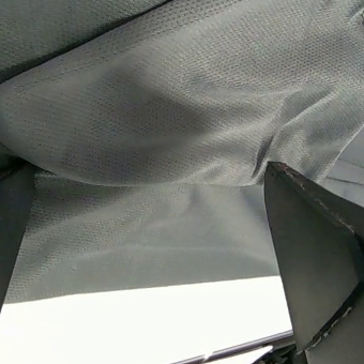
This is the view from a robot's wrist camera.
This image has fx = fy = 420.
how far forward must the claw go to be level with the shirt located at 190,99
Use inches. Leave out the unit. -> 1.0
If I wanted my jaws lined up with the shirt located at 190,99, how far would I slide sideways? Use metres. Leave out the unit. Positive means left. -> -0.016
